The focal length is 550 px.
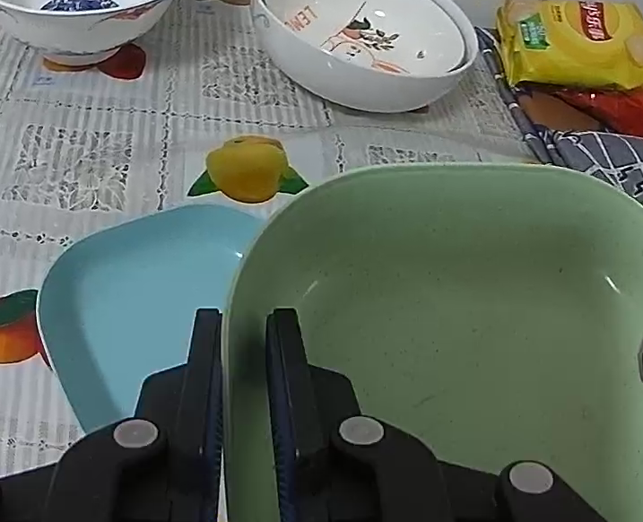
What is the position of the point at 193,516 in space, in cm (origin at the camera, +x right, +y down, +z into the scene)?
(-1.6, 3.6, 7.0)

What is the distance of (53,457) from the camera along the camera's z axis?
237mm

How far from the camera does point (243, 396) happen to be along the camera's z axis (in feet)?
0.37

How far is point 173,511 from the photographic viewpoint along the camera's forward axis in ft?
0.23

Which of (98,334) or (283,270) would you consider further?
(98,334)

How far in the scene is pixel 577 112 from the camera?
0.53 m

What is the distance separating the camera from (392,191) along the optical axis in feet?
0.48

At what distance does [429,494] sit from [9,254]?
0.29 meters

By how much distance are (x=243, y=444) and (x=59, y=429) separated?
181mm

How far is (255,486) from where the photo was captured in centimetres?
11.0

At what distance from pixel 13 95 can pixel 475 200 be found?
343mm

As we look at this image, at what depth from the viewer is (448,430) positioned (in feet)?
0.45

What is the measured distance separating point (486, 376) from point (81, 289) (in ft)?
0.69

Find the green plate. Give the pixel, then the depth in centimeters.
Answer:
[476,281], 15.7 centimeters

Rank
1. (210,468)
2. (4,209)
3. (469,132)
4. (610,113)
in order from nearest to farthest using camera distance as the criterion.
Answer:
(210,468), (4,209), (469,132), (610,113)

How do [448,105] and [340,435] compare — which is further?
[448,105]

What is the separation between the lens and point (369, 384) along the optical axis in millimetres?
138

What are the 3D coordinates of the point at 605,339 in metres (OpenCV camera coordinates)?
(0.089, 0.027, 0.156)
